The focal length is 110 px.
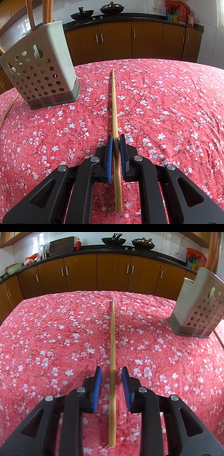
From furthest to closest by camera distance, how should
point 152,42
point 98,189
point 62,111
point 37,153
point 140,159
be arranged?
point 152,42 > point 62,111 > point 37,153 > point 98,189 > point 140,159

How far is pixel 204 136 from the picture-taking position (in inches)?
4.30

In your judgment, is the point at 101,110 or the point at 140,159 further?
the point at 101,110

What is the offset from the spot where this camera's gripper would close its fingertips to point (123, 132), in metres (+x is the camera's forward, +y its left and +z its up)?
(0.006, -0.009, 0.010)

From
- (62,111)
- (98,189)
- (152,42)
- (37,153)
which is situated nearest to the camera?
(98,189)

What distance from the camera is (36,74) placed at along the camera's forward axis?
132 millimetres

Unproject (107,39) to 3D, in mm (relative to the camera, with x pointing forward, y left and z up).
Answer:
(1005, 66, 827)

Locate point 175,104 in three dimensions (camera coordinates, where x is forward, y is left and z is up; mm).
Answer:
(157, -106, 14)

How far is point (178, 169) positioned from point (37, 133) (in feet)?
0.640

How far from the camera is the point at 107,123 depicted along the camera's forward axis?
147mm

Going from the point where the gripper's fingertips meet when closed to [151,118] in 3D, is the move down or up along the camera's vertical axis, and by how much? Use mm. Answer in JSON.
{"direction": "up", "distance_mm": 27}

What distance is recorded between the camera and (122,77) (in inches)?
8.57

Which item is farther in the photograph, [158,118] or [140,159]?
[158,118]

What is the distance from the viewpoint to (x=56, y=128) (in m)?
0.150

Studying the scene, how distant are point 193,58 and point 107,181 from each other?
1933 mm

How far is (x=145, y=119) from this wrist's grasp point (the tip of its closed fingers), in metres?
0.051

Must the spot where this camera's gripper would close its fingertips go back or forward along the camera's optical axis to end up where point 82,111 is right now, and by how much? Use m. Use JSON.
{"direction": "forward", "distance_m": 0.037}

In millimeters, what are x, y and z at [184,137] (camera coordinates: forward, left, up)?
(116, -98, -35)

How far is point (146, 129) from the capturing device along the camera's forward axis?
0.438 feet

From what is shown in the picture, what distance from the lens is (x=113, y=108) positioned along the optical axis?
0.510 feet

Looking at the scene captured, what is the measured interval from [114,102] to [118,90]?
0.037 m

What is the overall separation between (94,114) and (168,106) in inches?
4.60

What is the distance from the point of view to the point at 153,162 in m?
0.104

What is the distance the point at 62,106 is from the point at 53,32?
13.0cm

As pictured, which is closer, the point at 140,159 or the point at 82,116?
the point at 140,159

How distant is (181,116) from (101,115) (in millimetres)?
124

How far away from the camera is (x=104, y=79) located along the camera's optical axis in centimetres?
22.0
